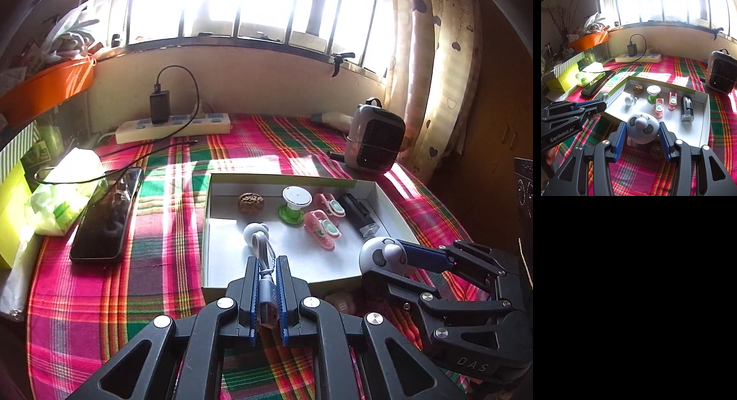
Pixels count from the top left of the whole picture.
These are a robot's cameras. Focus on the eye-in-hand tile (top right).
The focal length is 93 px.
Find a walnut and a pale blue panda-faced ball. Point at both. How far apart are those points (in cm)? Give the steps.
Walnut: at (638, 89), depth ~ 25.0 cm
Pale blue panda-faced ball: at (642, 130), depth ~ 10.6 cm
Difference across the image ~ 6.6 cm
Depth difference = 25.0 - 10.6 = 14.4 cm
Total distance = sqrt(difference across the image**2 + depth difference**2) = sqrt(6.6**2 + 14.4**2) = 15.8 cm
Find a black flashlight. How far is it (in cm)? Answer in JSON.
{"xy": [686, 108], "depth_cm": 18.5}
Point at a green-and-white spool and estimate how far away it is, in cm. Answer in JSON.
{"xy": [653, 93], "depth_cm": 21.5}
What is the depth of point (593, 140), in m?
0.176
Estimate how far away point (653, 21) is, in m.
0.384
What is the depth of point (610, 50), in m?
0.583
